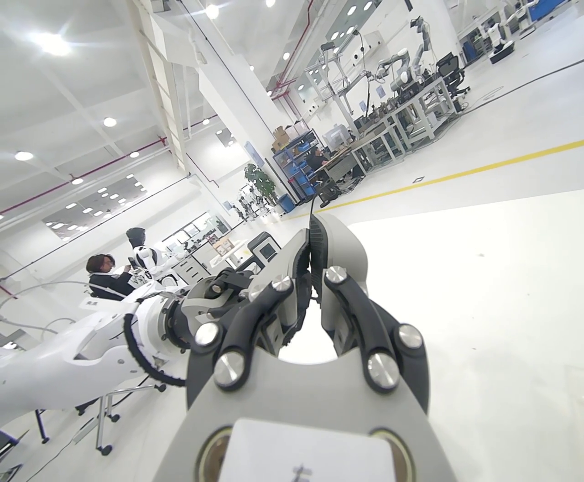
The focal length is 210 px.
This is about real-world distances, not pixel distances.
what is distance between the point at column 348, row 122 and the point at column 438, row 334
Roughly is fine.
15 ft
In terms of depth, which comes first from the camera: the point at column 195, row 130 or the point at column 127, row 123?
The point at column 127, row 123
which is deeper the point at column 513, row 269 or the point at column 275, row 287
The point at column 513, row 269
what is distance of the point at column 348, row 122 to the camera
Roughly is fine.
14 ft
